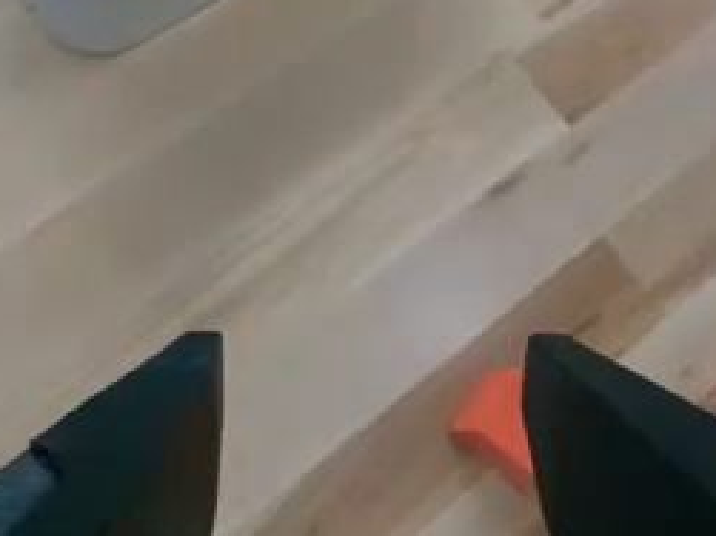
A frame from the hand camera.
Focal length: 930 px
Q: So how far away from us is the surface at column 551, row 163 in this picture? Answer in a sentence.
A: As far as I can tell, the surface at column 551, row 163 is 0.397 m from the camera.
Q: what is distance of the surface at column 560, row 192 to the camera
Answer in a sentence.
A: The surface at column 560, row 192 is at a depth of 0.395 m.
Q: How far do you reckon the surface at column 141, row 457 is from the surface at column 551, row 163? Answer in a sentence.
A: A string stretched from the surface at column 141, row 457 to the surface at column 551, row 163 would measure 0.344 m.
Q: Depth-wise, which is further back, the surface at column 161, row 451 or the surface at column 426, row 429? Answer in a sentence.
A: Between the surface at column 426, row 429 and the surface at column 161, row 451, the one that lies farther from the camera is the surface at column 426, row 429.
